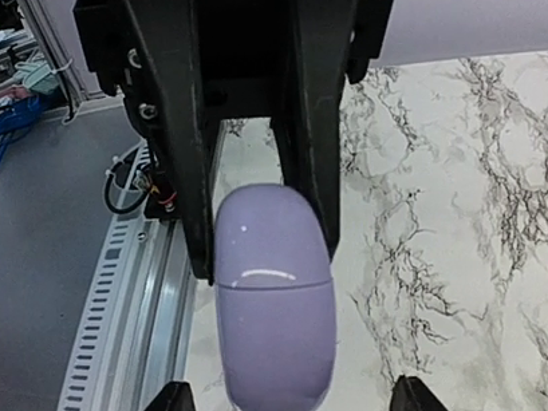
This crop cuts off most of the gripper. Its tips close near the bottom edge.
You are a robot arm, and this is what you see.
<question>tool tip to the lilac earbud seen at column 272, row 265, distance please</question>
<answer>Approximately 0.041 m</answer>
